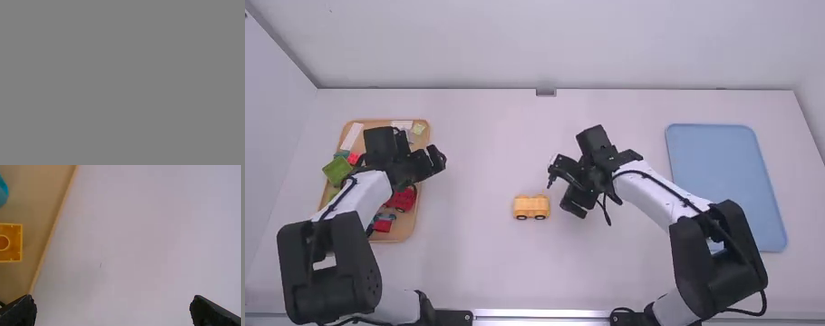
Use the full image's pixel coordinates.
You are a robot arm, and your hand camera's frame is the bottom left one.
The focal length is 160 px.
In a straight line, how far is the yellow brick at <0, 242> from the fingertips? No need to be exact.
11 cm
